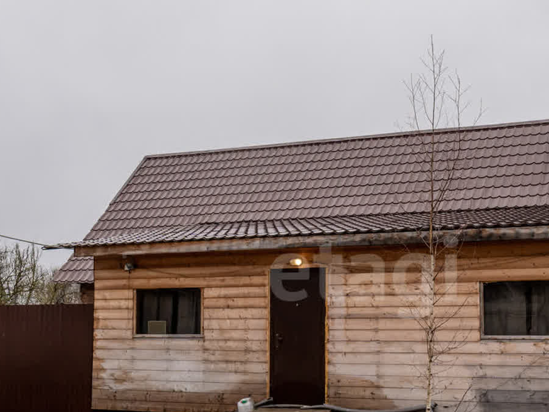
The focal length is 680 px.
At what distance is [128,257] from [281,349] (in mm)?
3281

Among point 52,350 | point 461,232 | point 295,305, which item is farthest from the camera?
point 52,350

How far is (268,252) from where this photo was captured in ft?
36.9

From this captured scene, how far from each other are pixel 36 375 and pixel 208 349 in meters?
3.72

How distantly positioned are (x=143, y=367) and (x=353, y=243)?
4.45m

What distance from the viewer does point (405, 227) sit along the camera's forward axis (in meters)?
10.0

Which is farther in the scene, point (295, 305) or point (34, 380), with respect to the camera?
point (34, 380)

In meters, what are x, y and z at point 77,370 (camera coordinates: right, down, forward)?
(-3.54, 3.00, 12.63)

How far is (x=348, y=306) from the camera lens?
1059 centimetres

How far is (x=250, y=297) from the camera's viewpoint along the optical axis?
11.3 meters

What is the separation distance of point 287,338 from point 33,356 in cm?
518

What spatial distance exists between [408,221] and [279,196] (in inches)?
132

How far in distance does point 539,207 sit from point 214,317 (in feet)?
18.5

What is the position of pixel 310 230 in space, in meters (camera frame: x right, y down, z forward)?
(0.59, 0.40, 10.67)

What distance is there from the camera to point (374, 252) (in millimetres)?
10538

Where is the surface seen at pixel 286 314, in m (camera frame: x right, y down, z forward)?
(0.21, 1.76, 10.97)

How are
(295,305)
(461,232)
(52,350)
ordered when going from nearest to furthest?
(461,232), (295,305), (52,350)

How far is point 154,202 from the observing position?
14495mm

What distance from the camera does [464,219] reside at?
32.8 feet

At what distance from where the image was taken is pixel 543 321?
9329 mm

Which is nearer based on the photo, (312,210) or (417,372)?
(417,372)

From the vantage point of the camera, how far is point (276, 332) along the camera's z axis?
36.1ft

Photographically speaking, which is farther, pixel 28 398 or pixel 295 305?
pixel 28 398
